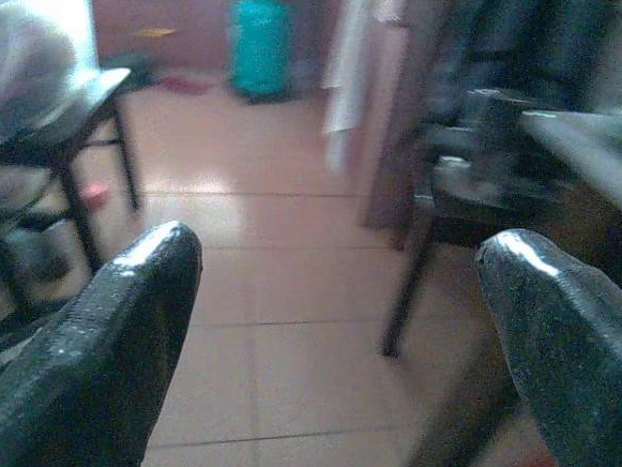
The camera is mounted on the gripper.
Query: Distance of point column 229, row 358 relative to point column 564, row 297 (centimeters)?
Result: approx. 93.9 centimetres
Query: What is the distance between the camera and point column 187, row 230 (centimeters)?
Result: approx. 9.4 centimetres
Query: For point column 420, row 15 and point column 446, row 166, which is farther from the camera?
Result: point column 420, row 15
Query: please estimate depth for point column 132, row 413
Use centimeters.
Result: approx. 6.9 centimetres
Query: Check: point column 488, row 255 nearer than 7.3 centimetres to camera? Reply YES or NO.
Result: NO
Query: what depth is point column 564, row 297 at
Use centimeters.
Result: approx. 7.0 centimetres
Query: What's the distance from my viewpoint to point column 229, row 358 (centimeters)?
Result: approx. 94.6 centimetres
Query: Straight-line distance, point column 420, row 15 to point column 187, row 230 (centimeters)?
Result: approx. 110.0 centimetres
